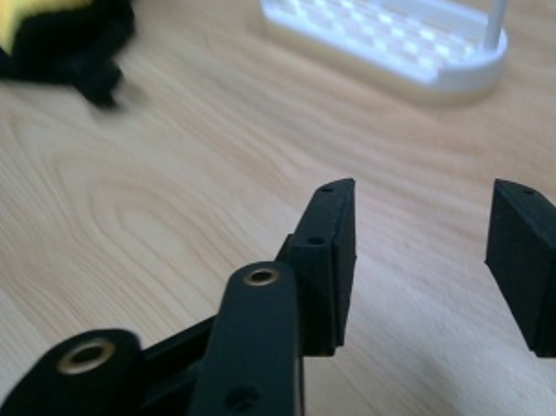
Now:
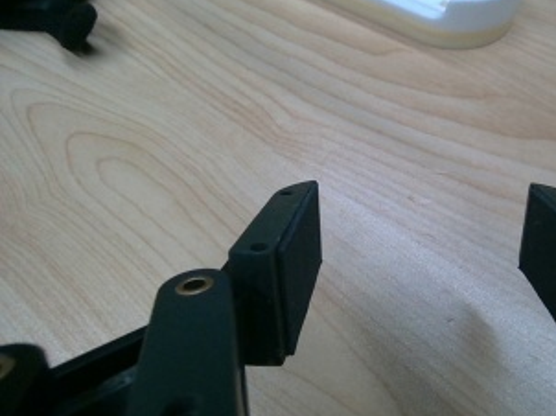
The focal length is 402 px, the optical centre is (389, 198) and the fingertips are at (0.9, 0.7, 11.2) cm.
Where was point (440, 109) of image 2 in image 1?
[433, 162]
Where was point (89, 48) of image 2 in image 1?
[112, 103]
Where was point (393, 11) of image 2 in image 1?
[390, 74]
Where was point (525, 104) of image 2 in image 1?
[510, 158]
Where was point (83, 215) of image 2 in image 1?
[104, 259]
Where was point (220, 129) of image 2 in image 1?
[231, 180]
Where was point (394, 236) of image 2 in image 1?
[392, 281]
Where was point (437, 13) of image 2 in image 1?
[430, 76]
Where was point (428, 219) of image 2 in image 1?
[422, 265]
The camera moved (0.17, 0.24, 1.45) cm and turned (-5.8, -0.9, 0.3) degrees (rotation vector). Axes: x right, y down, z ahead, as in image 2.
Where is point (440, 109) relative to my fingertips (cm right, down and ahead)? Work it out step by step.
Match in image 1: (433, 162)
Lens distortion: small, but the parallax is too slight for a reliable depth
Estimated depth ≈ 17.3 cm
Right of the camera = (x − centre x) × depth / focal length = (440 − 389) × 17.3 / 402 = 2.2 cm
Down from the camera = (y − centre y) × depth / focal length = (109 − 198) × 17.3 / 402 = -3.8 cm
Offset = (right, down, depth) − fingertips = (2.2, -3.8, 17.3) − (0.9, 0.7, 11.2) = (1.3, -4.5, 6.1) cm
Between the fingers? no
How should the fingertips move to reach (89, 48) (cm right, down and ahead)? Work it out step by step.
Match in image 1: (112, 103)
Lens distortion: small
With the camera's turn undone = (112, 103) rotated by (5.8, 0.9, -0.3) degrees = (113, 62)
Parallax in x = 113 − 89 = 24 px
Pixels from centre = 113 − 389 = -276 px
Depth = (focal length × move right − pixels from centre × move ahead) / parallax = (402 × 0.17 − (-276) × 1.45) / 24 = (68.34 − (-400.2)) / 24 = 468.54 / 24 = 19.5 cm
Right of the camera ≈ -14.8 cm
Down from the camera ≈ -7.4 cm
Offset = (right, down, depth) − fingertips = (-14.8, -7.4, 19.5) − (0.9, 0.7, 11.2) = (-15.7, -8.1, 8.3) cm
Between the fingers? no
